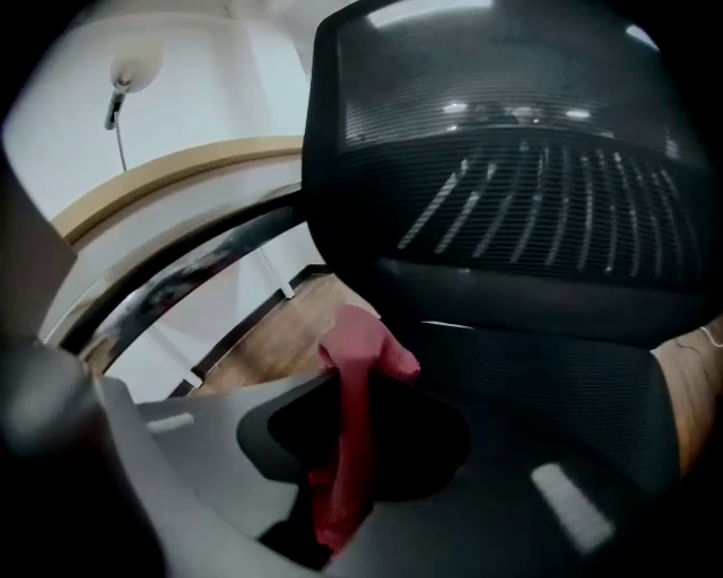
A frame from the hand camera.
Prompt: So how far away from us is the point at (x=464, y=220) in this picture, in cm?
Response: Approximately 11.3 centimeters.

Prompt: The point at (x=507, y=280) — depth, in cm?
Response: Approximately 12.3 centimeters.

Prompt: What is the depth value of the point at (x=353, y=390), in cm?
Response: Approximately 9.6 centimeters.

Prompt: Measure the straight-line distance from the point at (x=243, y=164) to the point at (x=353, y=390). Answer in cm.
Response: Approximately 29.9 centimeters.

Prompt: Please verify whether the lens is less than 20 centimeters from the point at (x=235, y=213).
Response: Yes.

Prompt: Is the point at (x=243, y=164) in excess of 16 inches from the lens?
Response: No.

